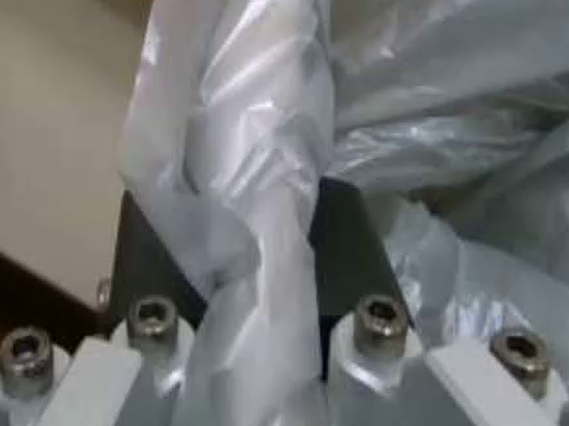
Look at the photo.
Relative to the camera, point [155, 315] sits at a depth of 103 mm.
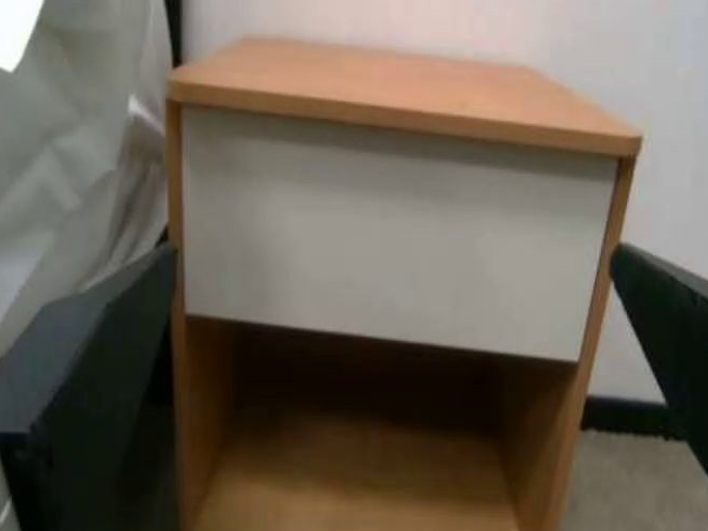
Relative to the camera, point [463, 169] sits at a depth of 430 mm.
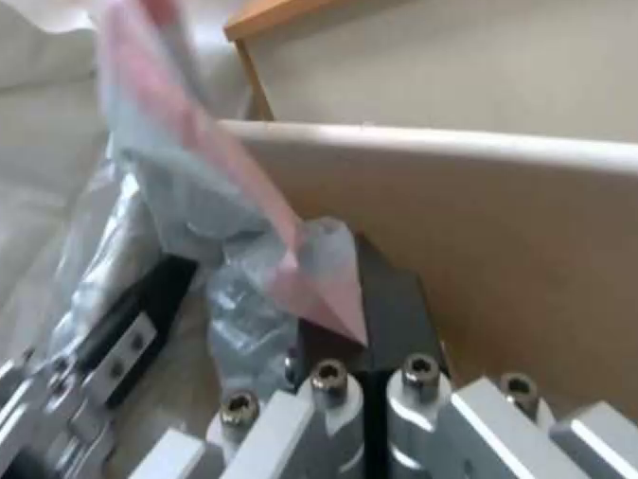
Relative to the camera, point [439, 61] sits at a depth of 360 mm.
